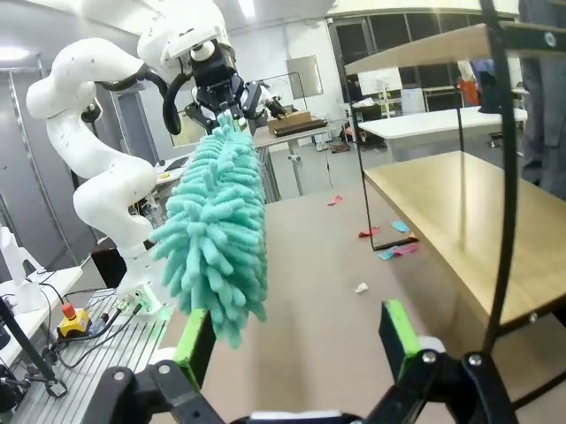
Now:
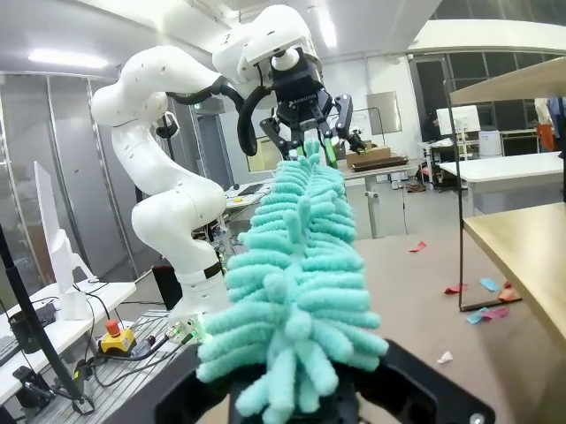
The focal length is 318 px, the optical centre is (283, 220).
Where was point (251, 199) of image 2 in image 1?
[178, 173]
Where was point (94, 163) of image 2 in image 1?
[22, 157]
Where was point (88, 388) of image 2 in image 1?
[57, 372]
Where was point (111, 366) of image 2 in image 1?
[73, 347]
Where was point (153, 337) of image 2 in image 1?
[106, 314]
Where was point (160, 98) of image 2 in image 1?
[89, 87]
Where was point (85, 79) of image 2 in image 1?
[6, 72]
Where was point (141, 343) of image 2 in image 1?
[97, 321]
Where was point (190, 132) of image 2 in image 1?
[111, 112]
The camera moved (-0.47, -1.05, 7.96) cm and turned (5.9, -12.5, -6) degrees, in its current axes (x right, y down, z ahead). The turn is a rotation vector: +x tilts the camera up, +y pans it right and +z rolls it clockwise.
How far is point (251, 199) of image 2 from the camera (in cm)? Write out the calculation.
Match in image 1: (178, 173)
Lens distortion: small
With the camera's turn undone = (178, 173) rotated by (-5.9, 12.5, 6) degrees = (255, 201)
Shift in x = 255 - 251 = 4 px, too small to triangulate
Depth ≈ 229.9 cm
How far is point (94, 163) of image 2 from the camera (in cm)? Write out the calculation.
Match in image 1: (22, 157)
Lens distortion: too large to triangulate
Depth ≈ 332.7 cm
